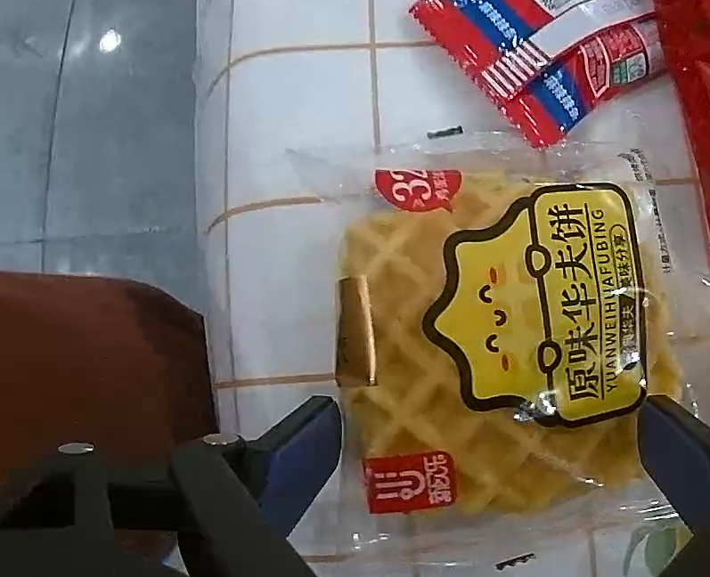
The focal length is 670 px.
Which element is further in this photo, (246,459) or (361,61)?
(361,61)

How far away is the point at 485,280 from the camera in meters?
0.146

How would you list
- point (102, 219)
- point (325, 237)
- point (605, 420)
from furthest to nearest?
1. point (102, 219)
2. point (325, 237)
3. point (605, 420)

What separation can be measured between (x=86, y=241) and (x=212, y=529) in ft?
1.934

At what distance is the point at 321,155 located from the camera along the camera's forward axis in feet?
0.618

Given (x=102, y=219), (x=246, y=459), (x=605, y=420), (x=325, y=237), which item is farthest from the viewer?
(x=102, y=219)

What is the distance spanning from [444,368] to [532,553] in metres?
0.064

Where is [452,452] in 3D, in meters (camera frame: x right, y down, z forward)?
(0.021, 0.037, 0.145)

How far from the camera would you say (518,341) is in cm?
14.5

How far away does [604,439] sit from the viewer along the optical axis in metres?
0.145

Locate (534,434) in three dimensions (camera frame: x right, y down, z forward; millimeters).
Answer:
(40, 33, 144)

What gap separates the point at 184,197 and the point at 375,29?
45.6 centimetres

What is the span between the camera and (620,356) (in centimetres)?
14.4

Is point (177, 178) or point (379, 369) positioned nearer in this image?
point (379, 369)

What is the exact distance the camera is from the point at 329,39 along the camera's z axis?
195 mm

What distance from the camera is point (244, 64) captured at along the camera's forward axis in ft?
0.643

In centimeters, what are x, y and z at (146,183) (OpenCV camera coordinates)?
(-20.5, -9.7, 62.0)

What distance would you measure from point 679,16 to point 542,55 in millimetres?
44

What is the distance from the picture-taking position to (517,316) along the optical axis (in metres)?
0.145

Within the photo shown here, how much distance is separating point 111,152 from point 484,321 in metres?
0.570

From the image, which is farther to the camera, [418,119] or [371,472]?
[418,119]

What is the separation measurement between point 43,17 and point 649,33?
27.39 inches

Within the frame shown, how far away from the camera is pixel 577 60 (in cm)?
17.5
